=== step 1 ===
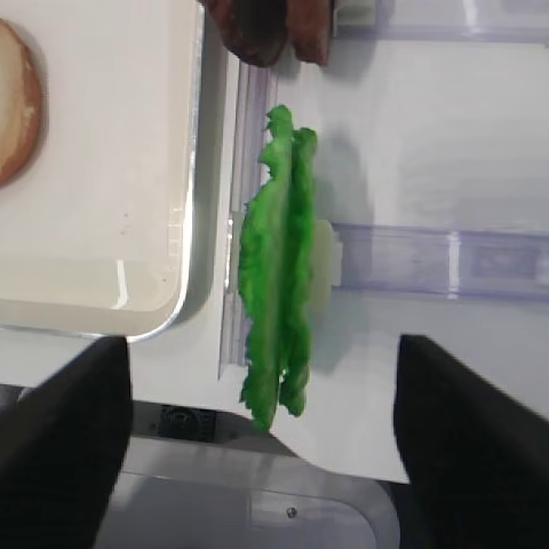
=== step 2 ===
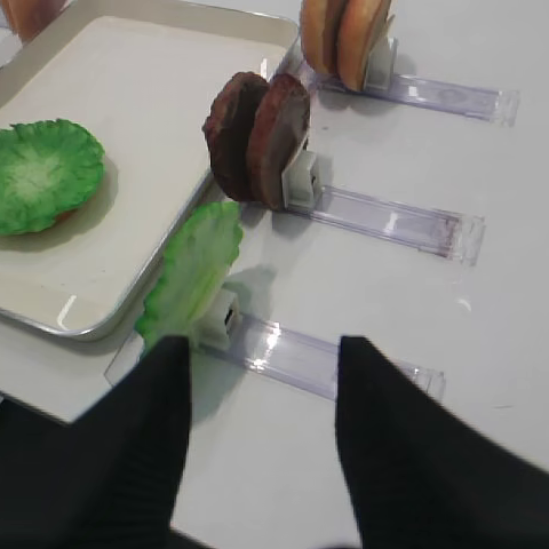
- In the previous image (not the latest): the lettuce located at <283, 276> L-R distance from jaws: 0.7 centimeters right
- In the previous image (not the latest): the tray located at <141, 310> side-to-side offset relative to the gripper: 6.4 centimeters left
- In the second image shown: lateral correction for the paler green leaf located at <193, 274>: left
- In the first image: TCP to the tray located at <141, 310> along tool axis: 16.3 centimeters
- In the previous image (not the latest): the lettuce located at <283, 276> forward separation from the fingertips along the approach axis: 6.1 centimeters
